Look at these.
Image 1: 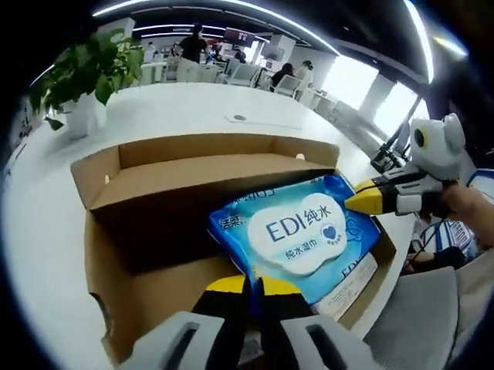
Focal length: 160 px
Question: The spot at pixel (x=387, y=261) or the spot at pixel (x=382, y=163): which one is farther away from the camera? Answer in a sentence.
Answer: That would be the spot at pixel (x=382, y=163).

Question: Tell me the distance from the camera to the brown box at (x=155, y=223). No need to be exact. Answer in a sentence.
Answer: The camera is 12 cm from the brown box at (x=155, y=223).

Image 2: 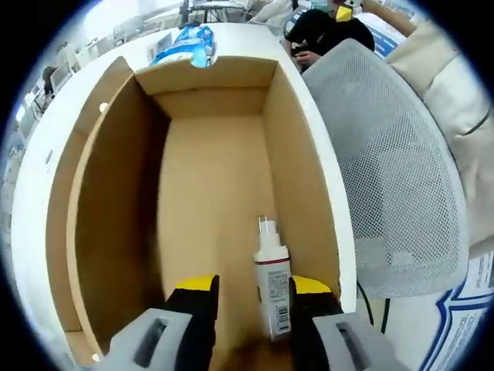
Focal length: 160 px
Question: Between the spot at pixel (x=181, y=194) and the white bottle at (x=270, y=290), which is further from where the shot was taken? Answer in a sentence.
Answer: The spot at pixel (x=181, y=194) is the more distant one.

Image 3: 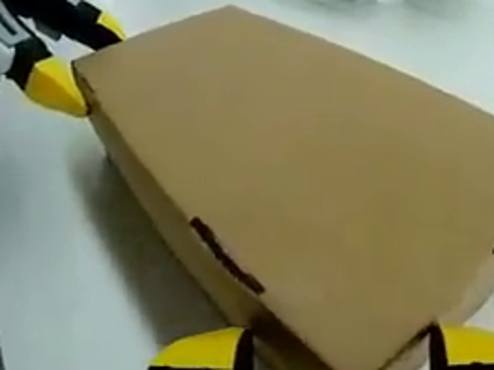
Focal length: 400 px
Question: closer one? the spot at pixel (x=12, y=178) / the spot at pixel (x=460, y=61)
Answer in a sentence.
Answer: The spot at pixel (x=12, y=178) is closer to the camera.

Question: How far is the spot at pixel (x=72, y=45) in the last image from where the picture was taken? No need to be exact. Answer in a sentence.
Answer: I'd estimate 59 cm.

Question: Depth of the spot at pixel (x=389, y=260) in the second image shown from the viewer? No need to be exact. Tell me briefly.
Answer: Roughly 15 cm from the viewpoint.

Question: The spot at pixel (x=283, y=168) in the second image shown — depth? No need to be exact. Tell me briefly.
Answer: Depth: 14 cm.

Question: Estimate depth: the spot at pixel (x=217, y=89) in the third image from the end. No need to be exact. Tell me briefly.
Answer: Somewhere near 66 cm.

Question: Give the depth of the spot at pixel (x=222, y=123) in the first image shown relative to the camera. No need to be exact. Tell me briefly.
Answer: Approximately 40 cm.

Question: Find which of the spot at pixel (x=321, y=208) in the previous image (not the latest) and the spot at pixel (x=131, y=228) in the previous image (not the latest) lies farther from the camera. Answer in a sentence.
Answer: The spot at pixel (x=131, y=228) in the previous image (not the latest) is further away.

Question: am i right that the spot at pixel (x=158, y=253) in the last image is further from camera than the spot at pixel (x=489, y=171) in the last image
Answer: yep

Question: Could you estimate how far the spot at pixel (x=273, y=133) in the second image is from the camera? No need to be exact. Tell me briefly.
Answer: Estimated at 16 cm.

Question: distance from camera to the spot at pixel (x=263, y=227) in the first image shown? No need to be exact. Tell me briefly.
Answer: Estimated at 14 cm.

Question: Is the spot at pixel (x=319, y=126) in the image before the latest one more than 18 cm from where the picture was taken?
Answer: nope

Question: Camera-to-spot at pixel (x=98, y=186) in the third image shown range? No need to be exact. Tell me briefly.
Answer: 31 cm from the camera.

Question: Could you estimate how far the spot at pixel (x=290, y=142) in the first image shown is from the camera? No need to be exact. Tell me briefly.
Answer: 29 cm.

